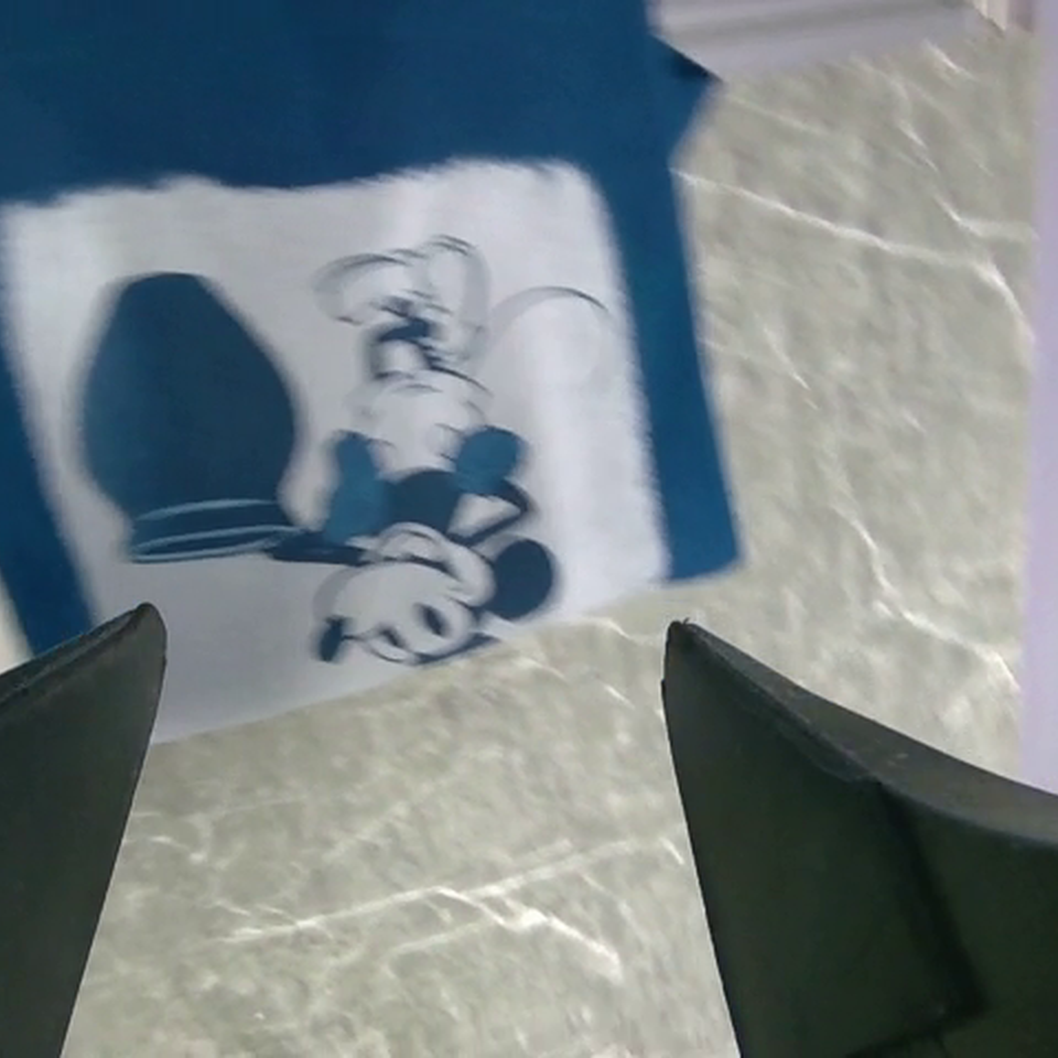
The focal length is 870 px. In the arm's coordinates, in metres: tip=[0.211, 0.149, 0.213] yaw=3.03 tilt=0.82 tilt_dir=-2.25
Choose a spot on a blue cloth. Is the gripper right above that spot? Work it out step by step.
Blue cloth: pixel (300, 307)
Going straight down, the gripper lands at: (236, 526)
Gap right in the image ≈ 0.019 m
Gap up in the image ≈ 0.060 m
Image right, in the arm's axes = (cos(yaw), sin(yaw)) = (cos(3.03), sin(3.03)) = (-0.994, 0.111)
Image up, in the arm's axes = (-sin(yaw), cos(yaw)) = (-0.111, -0.994)
Move = gap right × image right + gap up × image up = 0.019 × (-0.994, 0.111) + 0.060 × (-0.111, -0.994) = (-0.026, -0.058) m
Goal = tip + move = (0.211, 0.149) + (-0.026, -0.058) = (0.185, 0.091) m
Length of the move = √((-0.026)² + (-0.058)²) = 0.064 m
Lined up (within 0.02 m)? 0.064 ≥ 0.02, so no
